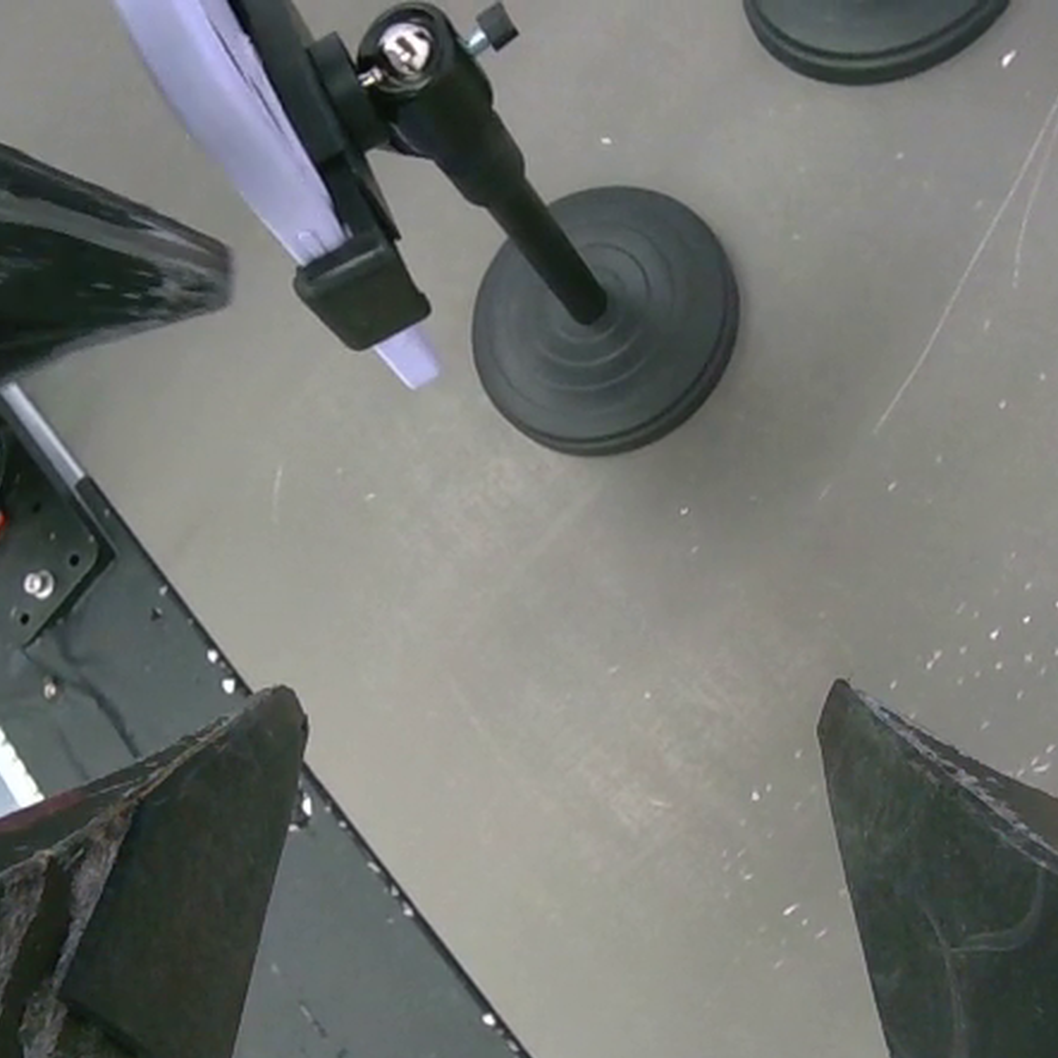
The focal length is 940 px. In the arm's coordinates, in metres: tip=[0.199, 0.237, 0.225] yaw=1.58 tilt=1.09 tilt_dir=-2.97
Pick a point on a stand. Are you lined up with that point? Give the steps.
Stand: pixel (839, 41)
Spot straight below the gripper: (747, 740)
Gap right in the picture ≈ 0.048 m
Gap up in the picture ≈ 0.267 m
Picture right, in the arm's axes = (cos(yaw), sin(yaw)) = (cos(1.58), sin(1.58)) = (-0.009, 1.000)
Picture up, in the arm's axes = (-sin(yaw), cos(yaw)) = (-1.000, -0.009)
Move = gap right × picture right + gap up × picture up = 0.048 × (-0.009, 1.000) + 0.267 × (-1.000, -0.009) = (-0.267, 0.046) m
Target = tip + move = (0.199, 0.237) + (-0.267, 0.046) = (-0.068, 0.283) m
Length of the move = √((-0.267)² + 0.046²) = 0.271 m
Lined up (within 0.02 m)? 0.271 ≥ 0.02, so no
